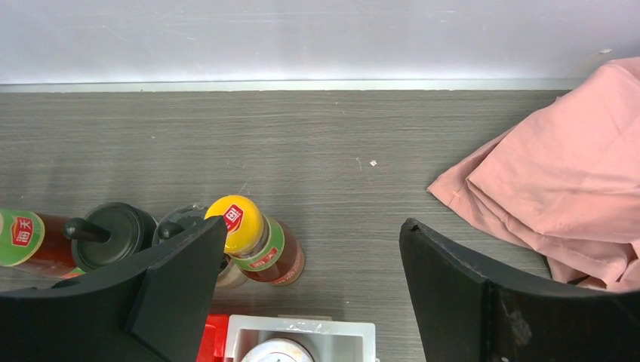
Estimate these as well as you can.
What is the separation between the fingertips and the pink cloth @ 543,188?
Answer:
28.0 cm
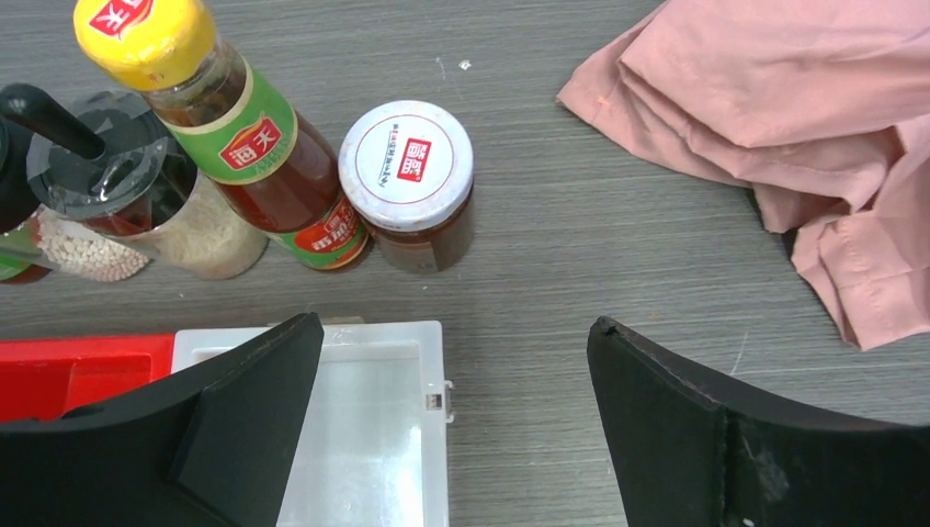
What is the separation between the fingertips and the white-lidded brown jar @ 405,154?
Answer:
9.7 cm
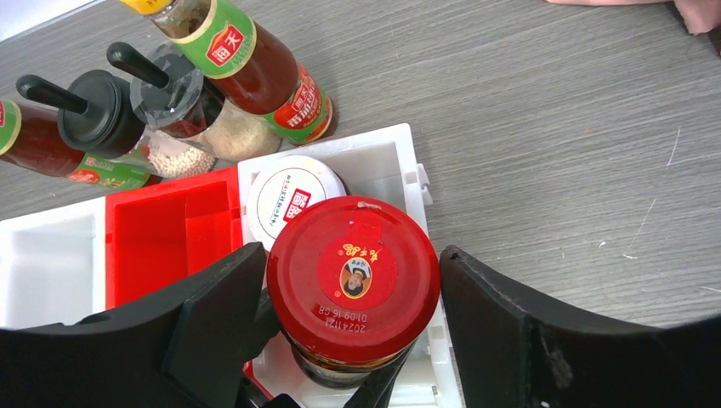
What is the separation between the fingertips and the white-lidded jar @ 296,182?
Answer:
8.2 cm
